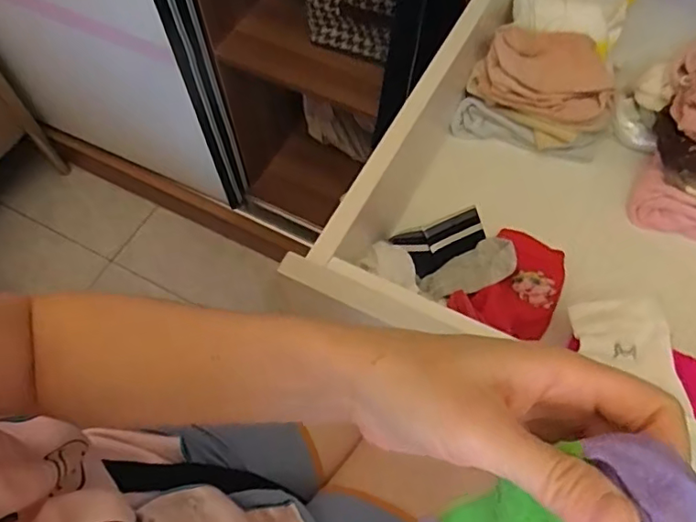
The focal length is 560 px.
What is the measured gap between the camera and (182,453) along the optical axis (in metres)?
0.46

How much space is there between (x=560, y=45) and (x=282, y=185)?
0.91 metres

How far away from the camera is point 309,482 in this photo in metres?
0.51

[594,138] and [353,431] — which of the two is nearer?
[353,431]

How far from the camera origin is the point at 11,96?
1.24 meters

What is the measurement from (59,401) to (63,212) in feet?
4.30

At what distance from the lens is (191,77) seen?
3.347ft

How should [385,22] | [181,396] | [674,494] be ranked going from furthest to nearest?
[385,22] > [181,396] > [674,494]

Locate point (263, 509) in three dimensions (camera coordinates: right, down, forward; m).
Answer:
(-0.072, 0.212, 0.470)

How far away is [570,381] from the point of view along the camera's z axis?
0.21m

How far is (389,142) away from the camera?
46.5 cm

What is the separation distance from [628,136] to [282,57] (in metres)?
0.61

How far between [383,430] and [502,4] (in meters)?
0.56

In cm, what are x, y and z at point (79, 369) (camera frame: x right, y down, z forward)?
(-14.6, 6.0, 30.5)

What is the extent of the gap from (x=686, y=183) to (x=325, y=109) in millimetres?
848

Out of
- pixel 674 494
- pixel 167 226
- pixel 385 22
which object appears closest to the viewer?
pixel 674 494

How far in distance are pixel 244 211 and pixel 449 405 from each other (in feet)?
3.71

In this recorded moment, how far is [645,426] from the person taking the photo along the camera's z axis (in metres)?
0.20

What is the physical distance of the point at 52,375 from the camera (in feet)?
1.01

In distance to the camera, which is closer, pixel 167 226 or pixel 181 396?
pixel 181 396

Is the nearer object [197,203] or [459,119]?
[459,119]

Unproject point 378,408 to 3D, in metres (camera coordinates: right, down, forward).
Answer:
(0.012, 0.059, 0.221)

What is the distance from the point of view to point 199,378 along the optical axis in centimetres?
27.8
